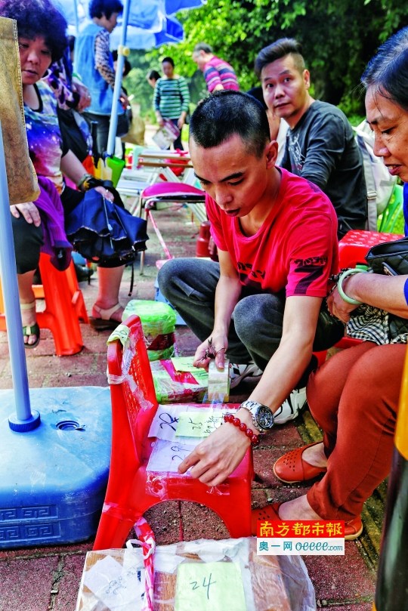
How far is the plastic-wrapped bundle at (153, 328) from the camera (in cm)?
254.1
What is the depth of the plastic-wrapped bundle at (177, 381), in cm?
220.5
